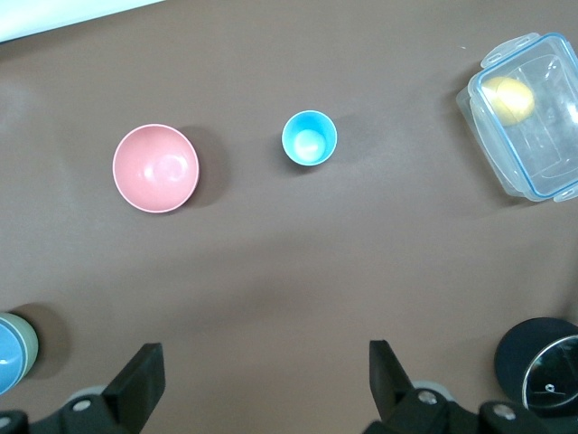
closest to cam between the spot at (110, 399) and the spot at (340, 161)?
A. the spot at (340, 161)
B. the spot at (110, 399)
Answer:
B
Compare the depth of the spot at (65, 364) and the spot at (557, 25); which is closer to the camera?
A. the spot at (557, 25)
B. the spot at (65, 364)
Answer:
A
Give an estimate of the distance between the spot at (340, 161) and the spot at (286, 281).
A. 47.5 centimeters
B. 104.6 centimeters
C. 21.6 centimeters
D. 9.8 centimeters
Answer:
C
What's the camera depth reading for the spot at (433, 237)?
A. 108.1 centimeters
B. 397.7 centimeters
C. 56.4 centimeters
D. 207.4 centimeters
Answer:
C
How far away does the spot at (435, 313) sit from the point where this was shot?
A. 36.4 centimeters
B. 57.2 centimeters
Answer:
B
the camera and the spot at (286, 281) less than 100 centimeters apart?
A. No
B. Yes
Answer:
B
